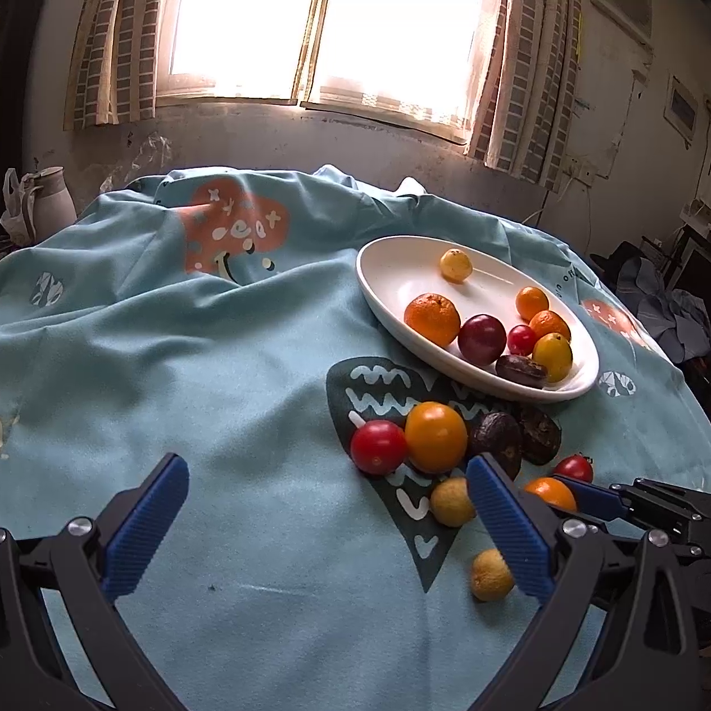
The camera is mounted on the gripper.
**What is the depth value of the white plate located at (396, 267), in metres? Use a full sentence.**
The white plate located at (396, 267) has a depth from the camera of 0.347 metres.

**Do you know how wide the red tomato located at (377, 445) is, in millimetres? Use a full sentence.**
Edge to edge, the red tomato located at (377, 445) spans 30 millimetres.

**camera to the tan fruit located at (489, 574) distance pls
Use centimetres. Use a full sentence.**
From the viewpoint of this photo, the tan fruit located at (489, 574) is 12.6 centimetres away.

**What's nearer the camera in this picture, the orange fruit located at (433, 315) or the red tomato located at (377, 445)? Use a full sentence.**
Of the orange fruit located at (433, 315) and the red tomato located at (377, 445), the shallower in depth is the red tomato.

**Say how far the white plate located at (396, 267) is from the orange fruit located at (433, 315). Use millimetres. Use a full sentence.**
The distance from the white plate located at (396, 267) to the orange fruit located at (433, 315) is 122 millimetres.

